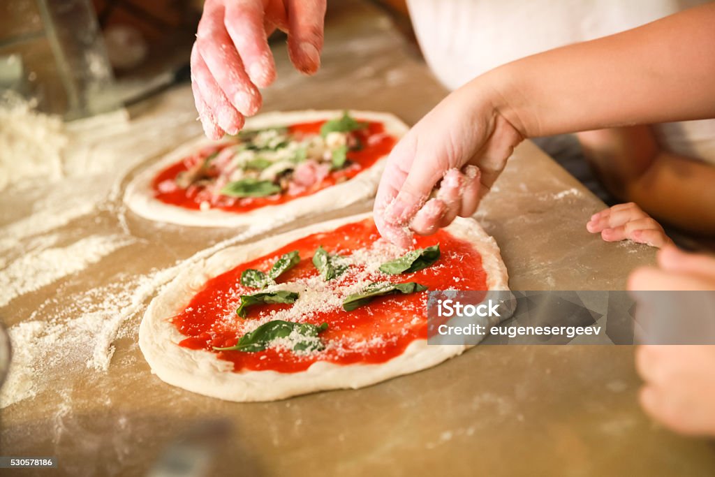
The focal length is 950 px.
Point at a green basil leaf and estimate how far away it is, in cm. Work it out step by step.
Position in the image: (278, 332)
Endpoints: (214, 347), (327, 328)
Apparent span = √((327 - 214)² + (347 - 328)²) = 115 px
True span ≈ 8.1 cm
Depth = focal length × true span / apparent span = 950 × 8.1 / 115 = 66.9 cm
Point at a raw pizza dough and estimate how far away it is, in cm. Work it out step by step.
Position in the image: (276, 382)
Endpoints: (142, 350), (507, 288)
Apparent span = √((507 - 142)² + (350 - 288)²) = 370 px
True span ≈ 26.0 cm
Depth = focal length × true span / apparent span = 950 × 26.0 / 370 = 66.8 cm
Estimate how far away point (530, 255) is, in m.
0.739
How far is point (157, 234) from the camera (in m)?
0.885
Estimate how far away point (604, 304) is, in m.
0.667
